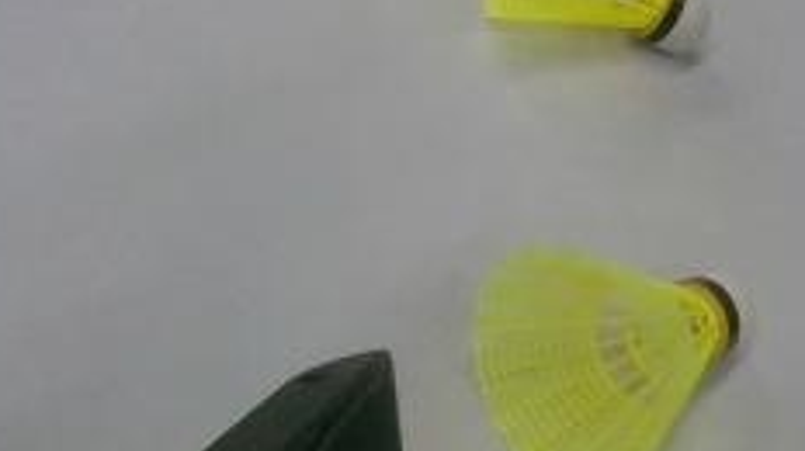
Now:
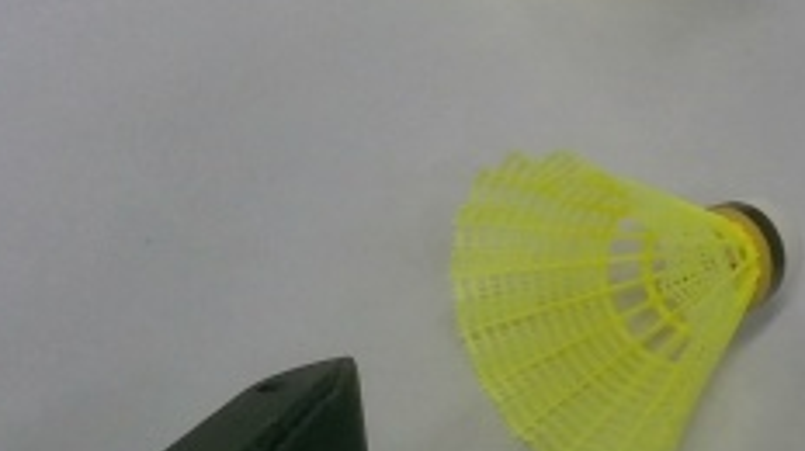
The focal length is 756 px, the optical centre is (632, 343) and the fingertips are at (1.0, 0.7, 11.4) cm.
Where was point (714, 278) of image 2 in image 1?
[680, 340]
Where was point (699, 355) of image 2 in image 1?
[668, 400]
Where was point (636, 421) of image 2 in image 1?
out of view
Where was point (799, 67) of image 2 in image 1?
[761, 160]
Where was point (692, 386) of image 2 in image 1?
[662, 426]
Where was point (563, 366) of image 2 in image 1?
[559, 406]
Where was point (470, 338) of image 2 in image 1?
[485, 382]
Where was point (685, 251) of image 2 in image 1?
[657, 317]
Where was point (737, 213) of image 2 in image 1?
[700, 286]
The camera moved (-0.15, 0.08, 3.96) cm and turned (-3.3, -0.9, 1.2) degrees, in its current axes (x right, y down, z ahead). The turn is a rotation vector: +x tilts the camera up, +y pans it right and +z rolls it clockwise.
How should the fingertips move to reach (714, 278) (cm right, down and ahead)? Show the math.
In image 1: (680, 340)
Lens distortion: small
Corrected for the turn = (680, 340) rotated by (3.3, 0.9, -1.2) degrees = (692, 295)
Shift in x = 692 − 714 = -22 px
Pixels from centre = 692 − 632 = 60 px
Depth = (focal length × move right − pixels from centre × move ahead) / shift = (756 × (-0.15) − 60 × 3.96) / (-22) = (-113.4 − 237.6) / (-22) = -351 / (-22) = 16.0 cm
Right of the camera = (x − centre x) × depth / focal length = (714 − 632) × 16.0 / 756 = 1.7 cm
Down from the camera = (y − centre y) × depth / focal length = (278 − 343) × 16.0 / 756 = -1.4 cm
From the fingertips = (right, down, depth) − fingertips = (1.7, -1.4, 16.0) − (1.0, 0.7, 11.4) = (0.7, -2.1, 4.6) cm
Is that point where the fingertips would close? no
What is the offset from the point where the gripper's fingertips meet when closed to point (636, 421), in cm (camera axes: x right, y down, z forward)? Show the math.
In image 1: out of view, so can't triangulate
Depth by eye ≈ 15.5 cm
Right of the camera = (x − centre x) × depth / focal length = (636 − 632) × 15.5 / 756 = 0.1 cm
Down from the camera = (y − centre y) × depth / focal length = (421 − 343) × 15.5 / 756 = 1.6 cm
From the fingertips = (right, down, depth) − fingertips = (0.1, 1.6, 15.5) − (1.0, 0.7, 11.4) = (-0.9, 0.9, 4.1) cm
Is that point where the fingertips would close? no
